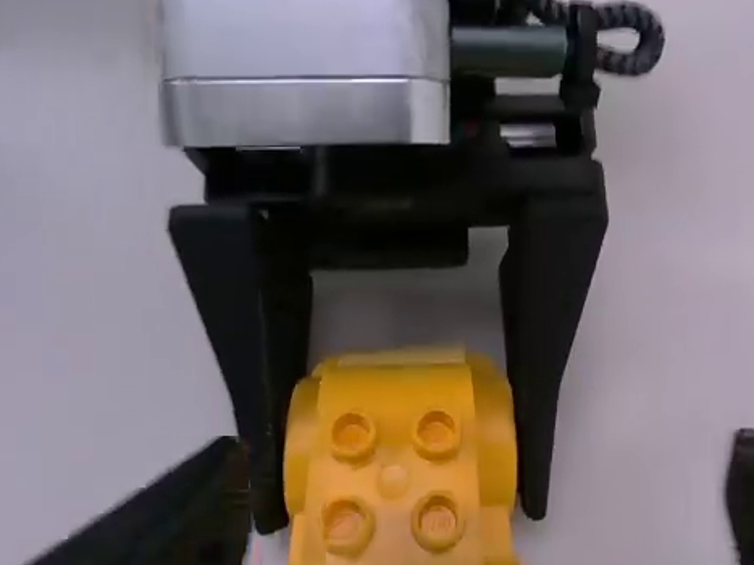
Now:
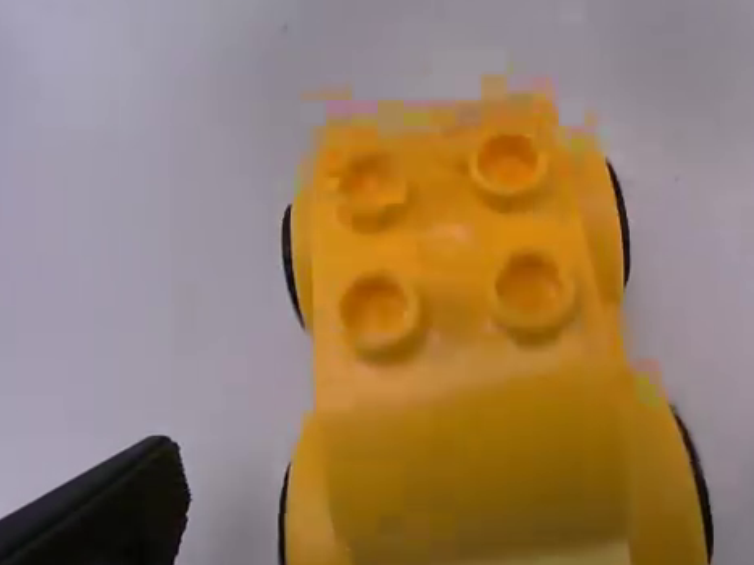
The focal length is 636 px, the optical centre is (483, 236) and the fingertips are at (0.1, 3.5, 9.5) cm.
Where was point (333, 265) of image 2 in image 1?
[322, 485]
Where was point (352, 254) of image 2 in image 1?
[334, 480]
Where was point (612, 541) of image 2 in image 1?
out of view
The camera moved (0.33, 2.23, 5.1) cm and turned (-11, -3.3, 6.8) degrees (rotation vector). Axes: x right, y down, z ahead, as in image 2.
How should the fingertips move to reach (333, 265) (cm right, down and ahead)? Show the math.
Same point in image 1: (322, 485)
Lens distortion: small
Corrected for the turn = (322, 485) rotated by (11, 3.3, -6.8) degrees = (390, 365)
Disparity in y = 365 - 265 = 100 px
Pixels from centre = 365 - 236 = 129 px
Depth = (focal length * move down - pixels from centre * move ahead) / disparity = (636 * 2.23 - 129 * 5.1) / 100 = (1418.28 - 657.9) / 100 = 760.38 / 100 = 7.6 cm
Right of the camera = (x - centre x) * depth / focal length = (333 - 483) * 7.6 / 636 = -1.8 cm
Down from the camera = (y - centre y) * depth / focal length = (265 - 236) * 7.6 / 636 = 0.3 cm
Offset = (right, down, depth) - fingertips = (-1.8, 0.3, 7.6) - (0.1, 3.5, 9.5) = (-1.9, -3.2, -1.9) cm
If I closed now, would that point be between the fingertips? no
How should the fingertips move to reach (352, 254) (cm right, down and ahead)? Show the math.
Same point in image 1: (334, 480)
Lens distortion: small
Corrected for the turn = (334, 480) rotated by (11, 3.3, -6.8) degrees = (400, 359)
Disparity in y = 359 - 254 = 105 px
Pixels from centre = 359 - 236 = 123 px
Depth = (focal length * move down - pixels from centre * move ahead) / disparity = (636 * 2.23 - 123 * 5.1) / 105 = (1418.28 - 627.3) / 105 = 790.98 / 105 = 7.5 cm
Right of the camera = (x - centre x) * depth / focal length = (352 - 483) * 7.5 / 636 = -1.5 cm
Down from the camera = (y - centre y) * depth / focal length = (254 - 236) * 7.5 / 636 = 0.2 cm
Offset = (right, down, depth) - fingertips = (-1.5, 0.2, 7.5) - (0.1, 3.5, 9.5) = (-1.6, -3.3, -2.0) cm
If I closed now, would that point be between the fingertips? no
